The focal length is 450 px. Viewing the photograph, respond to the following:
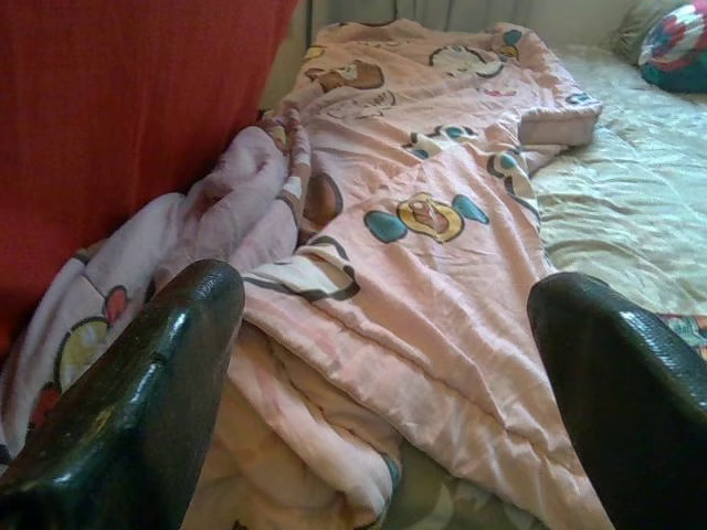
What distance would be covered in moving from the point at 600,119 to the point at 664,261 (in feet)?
1.659

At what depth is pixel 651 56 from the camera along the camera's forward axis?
113.4 centimetres

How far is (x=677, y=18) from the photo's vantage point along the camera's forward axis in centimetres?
108.2

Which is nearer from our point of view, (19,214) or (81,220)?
(19,214)

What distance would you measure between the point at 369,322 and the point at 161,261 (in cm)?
20.4

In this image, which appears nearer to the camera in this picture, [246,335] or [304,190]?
[246,335]

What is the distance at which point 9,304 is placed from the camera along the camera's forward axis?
1.007ft

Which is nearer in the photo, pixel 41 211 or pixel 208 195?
pixel 41 211

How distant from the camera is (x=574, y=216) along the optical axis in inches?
24.62

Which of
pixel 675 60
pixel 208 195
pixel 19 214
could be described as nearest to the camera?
pixel 19 214

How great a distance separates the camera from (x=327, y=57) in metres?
1.033

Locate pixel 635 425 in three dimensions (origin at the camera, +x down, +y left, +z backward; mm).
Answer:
(25, -43, -67)

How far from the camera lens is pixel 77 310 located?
34.7cm

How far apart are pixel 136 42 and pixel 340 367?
287 mm

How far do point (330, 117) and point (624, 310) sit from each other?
75.8 centimetres

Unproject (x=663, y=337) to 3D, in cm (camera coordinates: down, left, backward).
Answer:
(1.1, -4.8, -6.8)

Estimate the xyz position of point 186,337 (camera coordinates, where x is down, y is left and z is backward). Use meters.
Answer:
(0.012, 0.027, -0.070)

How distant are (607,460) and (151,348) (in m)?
0.077

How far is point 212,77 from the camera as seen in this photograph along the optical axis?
486 mm

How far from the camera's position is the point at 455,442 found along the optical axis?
33.4cm

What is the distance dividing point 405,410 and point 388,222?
210mm

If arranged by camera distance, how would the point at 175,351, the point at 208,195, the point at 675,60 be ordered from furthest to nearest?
1. the point at 675,60
2. the point at 208,195
3. the point at 175,351

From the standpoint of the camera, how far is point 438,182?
54.9cm
